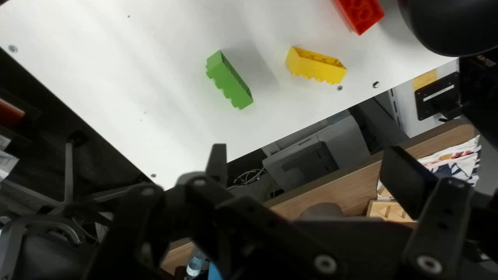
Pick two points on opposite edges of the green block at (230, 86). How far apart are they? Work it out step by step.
Actual size ≈ 6.9 cm
Opposite edges: (209, 57), (246, 107)
Size in pixels = √((246 - 209)² + (107 - 57)²) = 62 px
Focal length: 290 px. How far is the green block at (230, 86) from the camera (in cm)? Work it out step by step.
Depth = focal length · actual size / size in pixels = 290 · 6.9 / 62 = 32.3 cm
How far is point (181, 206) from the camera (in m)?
0.11
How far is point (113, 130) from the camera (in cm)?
36.9
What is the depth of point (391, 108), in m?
1.00
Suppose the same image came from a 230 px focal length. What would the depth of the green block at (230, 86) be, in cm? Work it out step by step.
Depth = focal length · actual size / size in pixels = 230 · 6.9 / 62 = 25.6 cm
